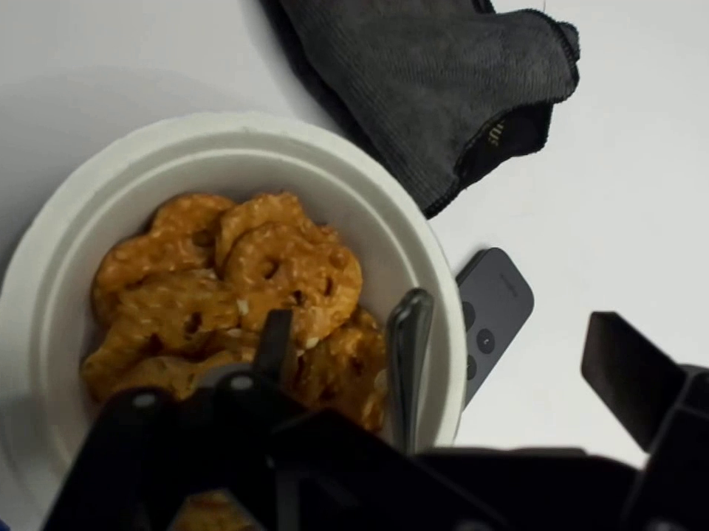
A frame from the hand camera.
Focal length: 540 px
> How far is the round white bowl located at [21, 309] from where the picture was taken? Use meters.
Around 0.136 meters.
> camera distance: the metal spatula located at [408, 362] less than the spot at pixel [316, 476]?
No
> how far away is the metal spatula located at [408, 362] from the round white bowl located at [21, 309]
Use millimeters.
I get 104 millimeters.
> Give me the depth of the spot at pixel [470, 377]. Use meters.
0.277 meters.
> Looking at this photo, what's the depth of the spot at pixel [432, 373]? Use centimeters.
Maybe 20.7 centimeters.
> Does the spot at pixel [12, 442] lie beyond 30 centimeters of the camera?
No
